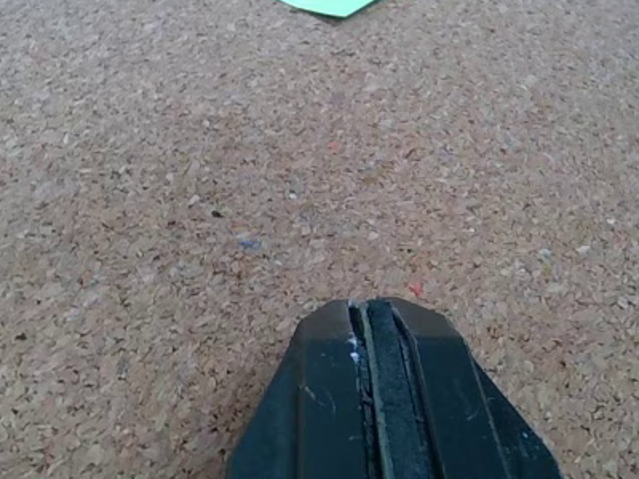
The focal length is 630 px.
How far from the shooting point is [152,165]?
132mm

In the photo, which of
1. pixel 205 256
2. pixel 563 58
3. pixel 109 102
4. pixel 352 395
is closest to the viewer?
pixel 352 395

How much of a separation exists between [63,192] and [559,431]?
10.2 cm

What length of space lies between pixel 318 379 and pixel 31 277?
0.205 feet

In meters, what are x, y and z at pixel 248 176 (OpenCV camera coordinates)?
(-0.015, -0.013, 0.133)

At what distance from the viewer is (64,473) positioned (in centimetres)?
8.6

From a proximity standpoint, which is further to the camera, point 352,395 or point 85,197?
point 85,197

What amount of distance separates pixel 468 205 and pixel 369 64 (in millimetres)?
55

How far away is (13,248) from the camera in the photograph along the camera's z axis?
0.113m

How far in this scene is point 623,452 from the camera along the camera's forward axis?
0.097 m

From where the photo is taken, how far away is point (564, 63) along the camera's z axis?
0.579 feet

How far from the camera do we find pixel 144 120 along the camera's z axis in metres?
0.142

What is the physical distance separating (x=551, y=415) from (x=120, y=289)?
0.076 m

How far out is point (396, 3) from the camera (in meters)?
0.191

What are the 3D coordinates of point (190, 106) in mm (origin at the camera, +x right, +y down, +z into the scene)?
(-30, -31, 147)

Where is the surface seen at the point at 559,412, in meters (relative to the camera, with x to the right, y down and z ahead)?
(0.039, 0.028, 0.100)

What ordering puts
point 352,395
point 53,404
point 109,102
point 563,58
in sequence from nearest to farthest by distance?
point 352,395 → point 53,404 → point 109,102 → point 563,58

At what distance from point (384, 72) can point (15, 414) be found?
0.119 m

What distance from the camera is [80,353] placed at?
10.0cm

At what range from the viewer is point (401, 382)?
73 mm

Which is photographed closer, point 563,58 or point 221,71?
point 221,71

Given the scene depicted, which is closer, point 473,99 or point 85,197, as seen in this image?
point 85,197
